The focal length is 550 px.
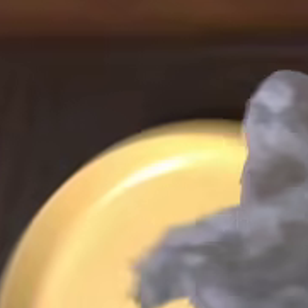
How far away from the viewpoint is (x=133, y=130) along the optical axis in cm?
28.9

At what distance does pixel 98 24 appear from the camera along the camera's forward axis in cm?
30.8

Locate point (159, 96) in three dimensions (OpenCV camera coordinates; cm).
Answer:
(0.3, -2.9, 28.6)

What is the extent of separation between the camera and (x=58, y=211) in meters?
0.282

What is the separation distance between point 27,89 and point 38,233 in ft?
0.270

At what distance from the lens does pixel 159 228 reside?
10.74 inches

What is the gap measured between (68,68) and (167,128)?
7.5 centimetres

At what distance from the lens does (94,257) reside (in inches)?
11.17

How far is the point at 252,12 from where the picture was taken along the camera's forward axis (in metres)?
0.274

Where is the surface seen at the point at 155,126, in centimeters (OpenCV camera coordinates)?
(0.2, -1.4, 28.4)

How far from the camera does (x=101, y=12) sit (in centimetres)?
31.1

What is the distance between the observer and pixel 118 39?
300 mm

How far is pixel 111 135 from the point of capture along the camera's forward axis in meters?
0.294

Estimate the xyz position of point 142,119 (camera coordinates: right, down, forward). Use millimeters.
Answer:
(-5, -17, 288)
